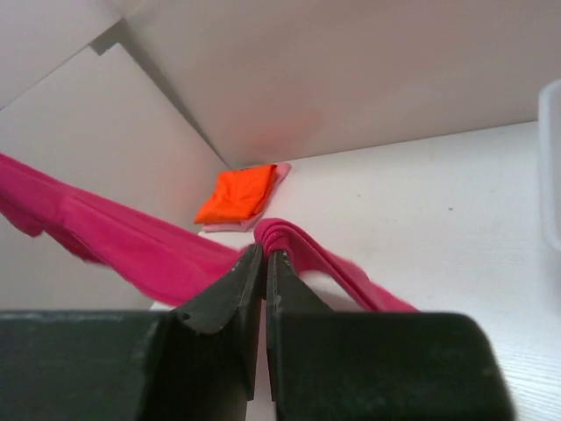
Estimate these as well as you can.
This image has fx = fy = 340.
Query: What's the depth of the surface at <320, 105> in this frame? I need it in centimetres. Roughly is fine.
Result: 83 centimeters.
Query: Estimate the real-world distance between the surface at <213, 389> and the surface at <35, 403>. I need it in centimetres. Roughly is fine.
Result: 4 centimeters.
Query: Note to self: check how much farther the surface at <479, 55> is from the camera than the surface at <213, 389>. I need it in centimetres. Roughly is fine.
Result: 55 centimeters.
